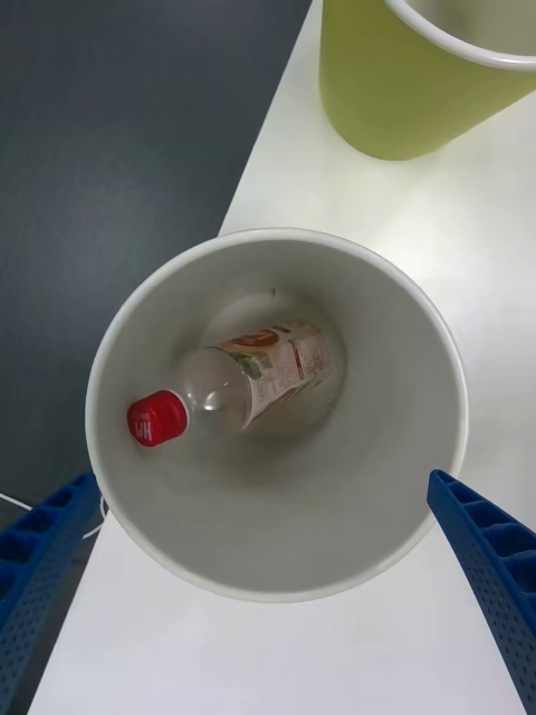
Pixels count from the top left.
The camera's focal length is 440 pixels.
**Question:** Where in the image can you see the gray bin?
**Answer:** (336, 525)

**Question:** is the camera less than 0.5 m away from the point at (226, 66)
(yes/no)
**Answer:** No.

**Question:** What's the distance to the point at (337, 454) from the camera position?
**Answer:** 0.39 m.

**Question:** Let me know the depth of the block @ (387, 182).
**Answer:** I can't tell, because I don't see any block.

